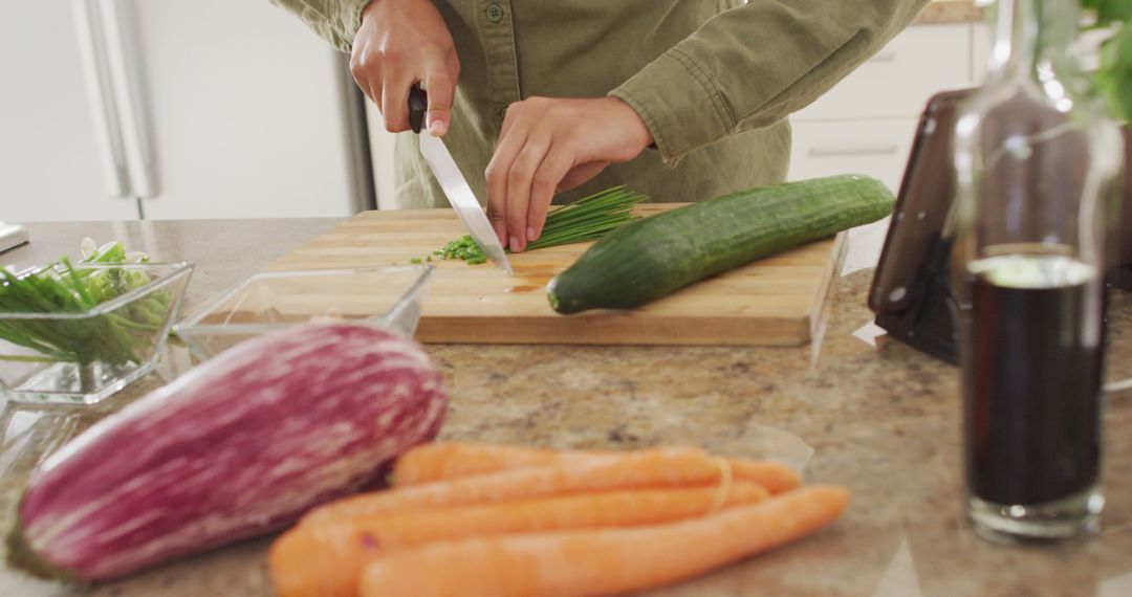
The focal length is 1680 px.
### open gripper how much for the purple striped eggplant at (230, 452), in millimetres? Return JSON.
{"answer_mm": 73}

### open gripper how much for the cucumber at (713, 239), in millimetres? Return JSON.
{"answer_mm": 42}

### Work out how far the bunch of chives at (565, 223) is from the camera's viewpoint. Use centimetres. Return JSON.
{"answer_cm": 115.4}

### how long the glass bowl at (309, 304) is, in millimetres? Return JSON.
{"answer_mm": 133}

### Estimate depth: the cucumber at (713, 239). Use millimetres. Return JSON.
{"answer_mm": 988}

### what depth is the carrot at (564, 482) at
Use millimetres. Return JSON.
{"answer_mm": 698}

